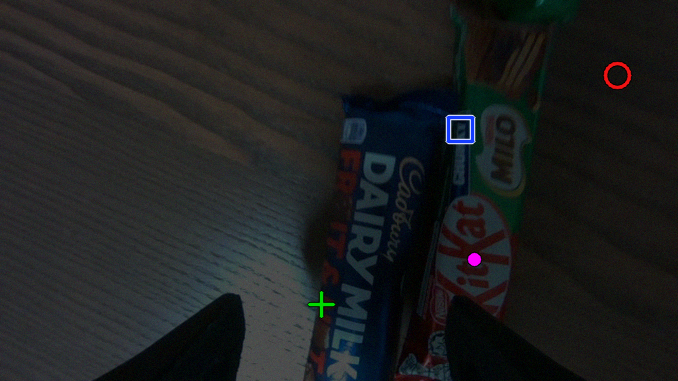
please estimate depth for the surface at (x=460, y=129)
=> 10.7 centimetres
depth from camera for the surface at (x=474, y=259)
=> 10.5 centimetres
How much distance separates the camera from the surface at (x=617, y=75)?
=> 11.9 centimetres
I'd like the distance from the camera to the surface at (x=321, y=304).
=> 11.3 centimetres
